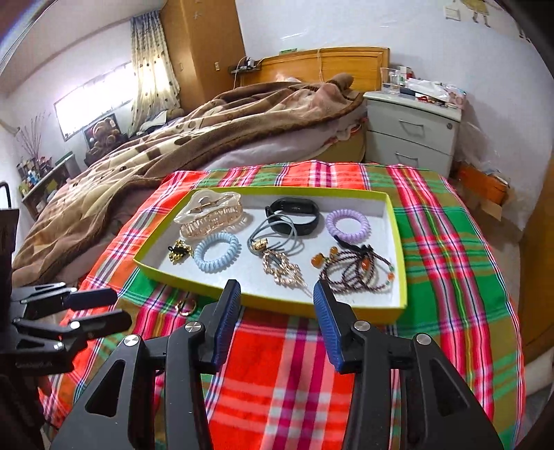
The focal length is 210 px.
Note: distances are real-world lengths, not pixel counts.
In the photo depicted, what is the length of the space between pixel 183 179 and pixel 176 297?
0.917 feet

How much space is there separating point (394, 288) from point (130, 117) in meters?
2.652

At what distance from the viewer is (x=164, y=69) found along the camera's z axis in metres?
1.663

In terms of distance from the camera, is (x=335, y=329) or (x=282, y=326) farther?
(x=282, y=326)

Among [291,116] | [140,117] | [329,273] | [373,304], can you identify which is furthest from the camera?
[140,117]

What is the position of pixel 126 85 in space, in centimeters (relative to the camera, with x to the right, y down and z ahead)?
(-171.2, -168.6, 153.8)

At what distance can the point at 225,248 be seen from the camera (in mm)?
245

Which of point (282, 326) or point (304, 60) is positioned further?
point (304, 60)

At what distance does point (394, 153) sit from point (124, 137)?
7.543 ft

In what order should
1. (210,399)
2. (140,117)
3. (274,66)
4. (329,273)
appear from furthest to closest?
1. (140,117)
2. (274,66)
3. (329,273)
4. (210,399)

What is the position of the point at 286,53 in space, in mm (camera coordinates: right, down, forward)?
(85, -1396, 1223)

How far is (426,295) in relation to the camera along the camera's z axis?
159 mm

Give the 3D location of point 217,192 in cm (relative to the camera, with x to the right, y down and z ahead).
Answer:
(-7.8, -5.3, 27.8)

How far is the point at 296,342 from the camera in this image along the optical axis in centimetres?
15.7

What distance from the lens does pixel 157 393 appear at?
0.126 meters

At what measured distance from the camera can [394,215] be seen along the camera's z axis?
198 mm

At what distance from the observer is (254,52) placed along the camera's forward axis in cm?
147.6

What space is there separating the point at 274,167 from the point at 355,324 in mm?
339

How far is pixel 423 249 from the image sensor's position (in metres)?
0.199

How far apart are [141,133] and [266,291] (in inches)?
94.29

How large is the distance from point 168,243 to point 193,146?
0.403 meters

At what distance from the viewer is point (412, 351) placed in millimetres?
60

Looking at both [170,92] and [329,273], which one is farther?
[170,92]
